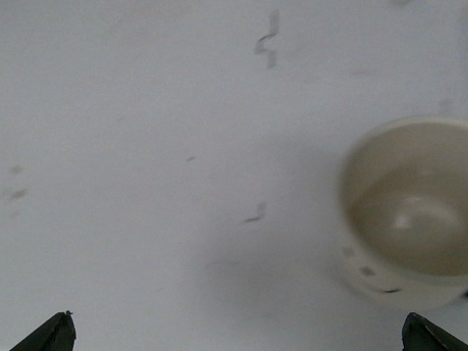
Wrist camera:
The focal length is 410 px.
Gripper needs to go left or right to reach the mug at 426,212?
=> right
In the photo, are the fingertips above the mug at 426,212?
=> no
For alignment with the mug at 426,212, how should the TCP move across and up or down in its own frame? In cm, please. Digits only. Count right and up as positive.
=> (14.4, -5.6)
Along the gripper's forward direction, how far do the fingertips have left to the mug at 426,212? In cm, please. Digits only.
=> 15.4
